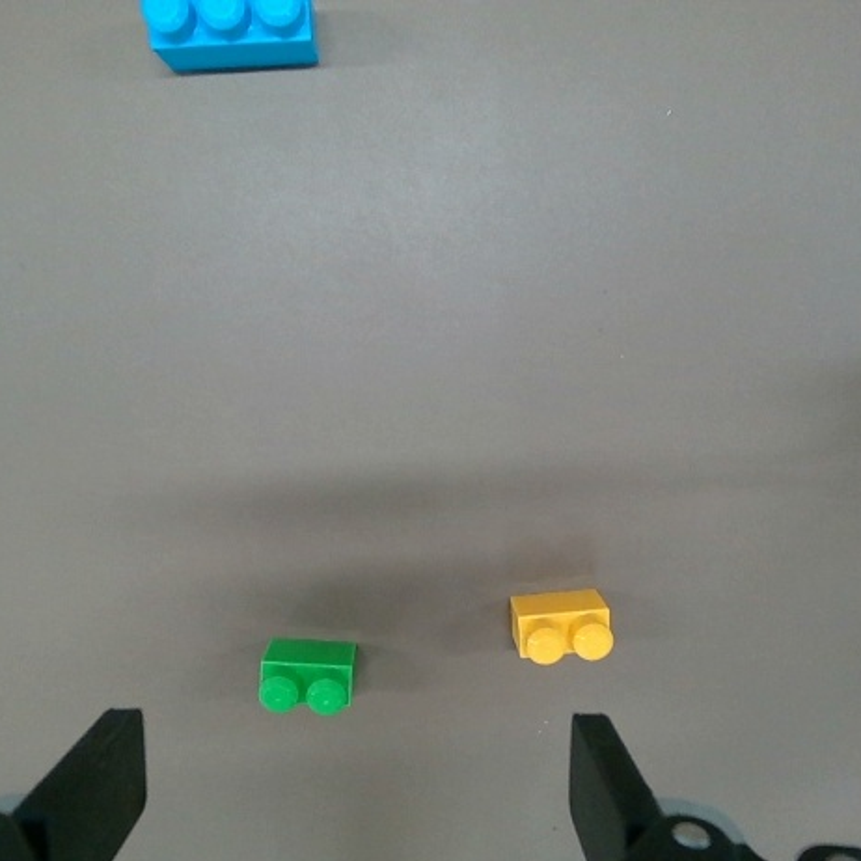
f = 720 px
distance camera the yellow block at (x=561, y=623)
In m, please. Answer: 0.487 m.
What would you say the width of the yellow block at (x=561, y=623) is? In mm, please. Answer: 68 mm.
